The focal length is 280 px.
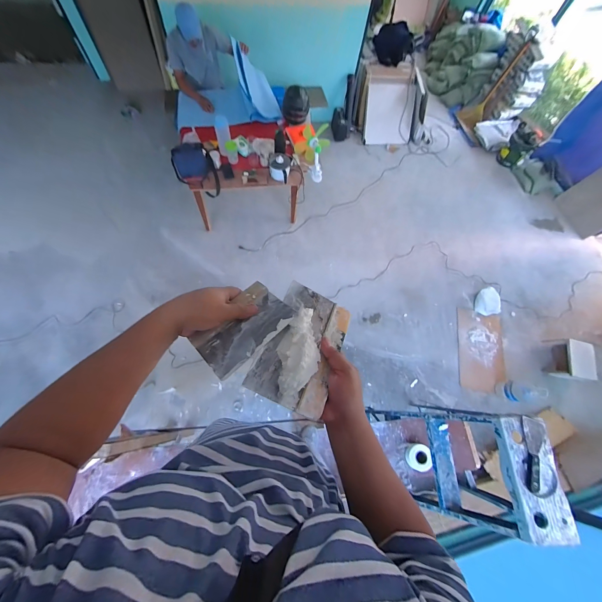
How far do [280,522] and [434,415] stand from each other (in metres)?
1.029

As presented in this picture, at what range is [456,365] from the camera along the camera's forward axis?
2285 mm

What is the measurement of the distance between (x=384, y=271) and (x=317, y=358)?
231.5 cm

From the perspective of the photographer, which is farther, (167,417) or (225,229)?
(225,229)

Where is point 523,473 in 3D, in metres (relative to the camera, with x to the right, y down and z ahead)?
(0.632, 0.490, 0.782)

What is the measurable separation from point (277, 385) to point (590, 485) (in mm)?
2636

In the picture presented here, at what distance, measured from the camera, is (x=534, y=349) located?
2192 mm

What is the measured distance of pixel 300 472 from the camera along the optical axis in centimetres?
37.0

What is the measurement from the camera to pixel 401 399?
2139 millimetres

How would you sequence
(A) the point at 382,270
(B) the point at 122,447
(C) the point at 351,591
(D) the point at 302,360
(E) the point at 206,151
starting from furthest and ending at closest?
1. (A) the point at 382,270
2. (E) the point at 206,151
3. (B) the point at 122,447
4. (D) the point at 302,360
5. (C) the point at 351,591

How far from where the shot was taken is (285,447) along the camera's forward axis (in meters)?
0.408

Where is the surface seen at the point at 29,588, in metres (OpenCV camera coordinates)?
(-0.159, 0.167, 0.161)

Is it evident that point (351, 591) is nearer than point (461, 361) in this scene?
Yes

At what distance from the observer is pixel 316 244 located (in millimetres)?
2645

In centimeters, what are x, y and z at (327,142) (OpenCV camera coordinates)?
(18.8, -113.7, 197.6)

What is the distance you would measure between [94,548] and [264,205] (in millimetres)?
2565

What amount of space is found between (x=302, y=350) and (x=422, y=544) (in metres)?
0.287

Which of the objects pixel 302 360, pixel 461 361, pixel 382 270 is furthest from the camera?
pixel 382 270

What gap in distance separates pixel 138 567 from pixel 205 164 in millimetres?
2162

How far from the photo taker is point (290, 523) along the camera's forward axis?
26.8 centimetres

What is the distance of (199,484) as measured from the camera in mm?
265

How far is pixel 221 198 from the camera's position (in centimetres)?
248.1
